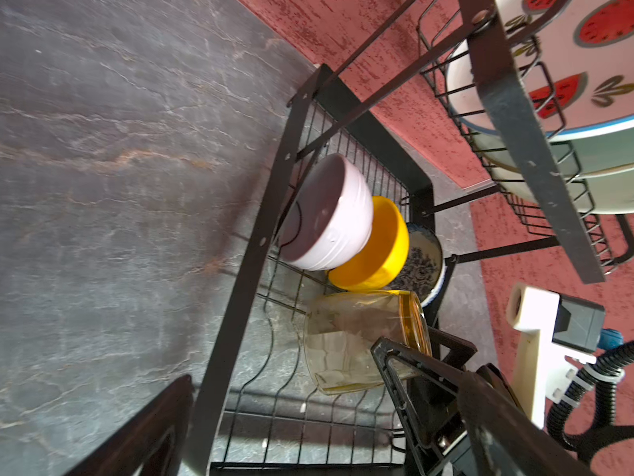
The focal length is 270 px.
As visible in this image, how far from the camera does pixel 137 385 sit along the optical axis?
20.4cm

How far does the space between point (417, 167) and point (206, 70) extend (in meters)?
0.341

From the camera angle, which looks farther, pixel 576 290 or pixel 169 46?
pixel 576 290

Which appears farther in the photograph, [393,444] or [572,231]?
[393,444]

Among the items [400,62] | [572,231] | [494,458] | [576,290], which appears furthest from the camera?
[576,290]

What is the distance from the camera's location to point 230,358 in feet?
0.614

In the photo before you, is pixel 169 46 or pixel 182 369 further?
pixel 169 46

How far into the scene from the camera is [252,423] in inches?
9.80

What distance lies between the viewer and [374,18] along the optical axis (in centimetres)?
41.2

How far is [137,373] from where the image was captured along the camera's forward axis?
206 millimetres

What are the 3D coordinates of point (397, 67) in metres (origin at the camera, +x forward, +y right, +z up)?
(0.482, 0.148, 0.289)

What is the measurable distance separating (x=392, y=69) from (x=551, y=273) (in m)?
0.616

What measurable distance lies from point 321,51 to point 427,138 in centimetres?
32.6

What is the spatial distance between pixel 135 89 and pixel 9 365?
0.220 meters

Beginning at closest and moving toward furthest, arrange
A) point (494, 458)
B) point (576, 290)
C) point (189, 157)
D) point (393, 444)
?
point (494, 458), point (189, 157), point (393, 444), point (576, 290)

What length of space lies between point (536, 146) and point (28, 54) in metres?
0.357

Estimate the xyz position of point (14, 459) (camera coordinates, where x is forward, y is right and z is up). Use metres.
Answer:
(0.162, -0.174, -0.119)

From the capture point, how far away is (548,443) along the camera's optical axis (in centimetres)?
6.2

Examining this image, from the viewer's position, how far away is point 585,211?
19.5 cm

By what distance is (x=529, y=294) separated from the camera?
18.4 centimetres

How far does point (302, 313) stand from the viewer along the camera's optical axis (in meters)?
0.313

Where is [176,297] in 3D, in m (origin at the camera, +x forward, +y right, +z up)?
(0.236, -0.120, -0.047)

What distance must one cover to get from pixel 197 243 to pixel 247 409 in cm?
15.0
